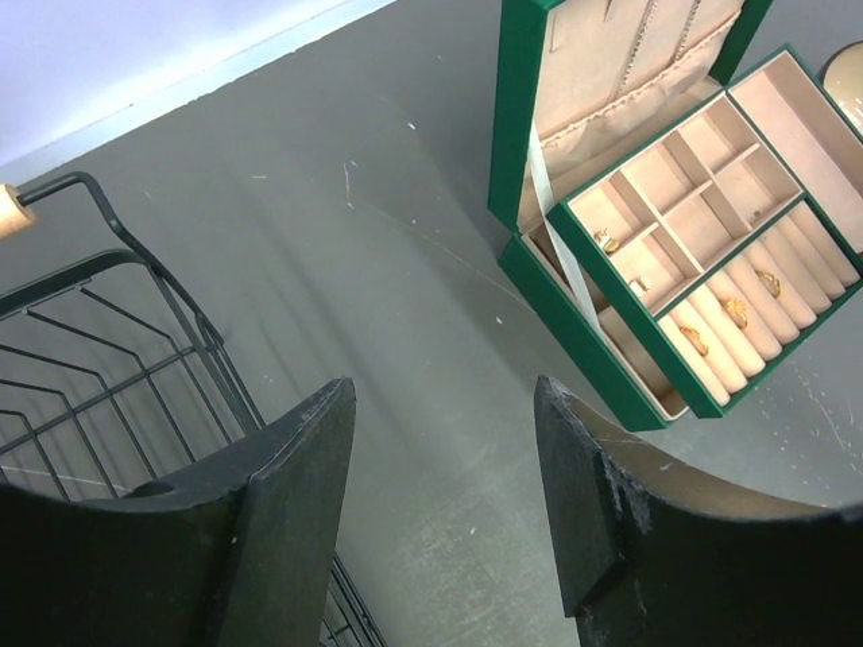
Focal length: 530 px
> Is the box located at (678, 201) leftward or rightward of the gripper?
right
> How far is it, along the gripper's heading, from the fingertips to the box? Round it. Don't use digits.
twenty centimetres
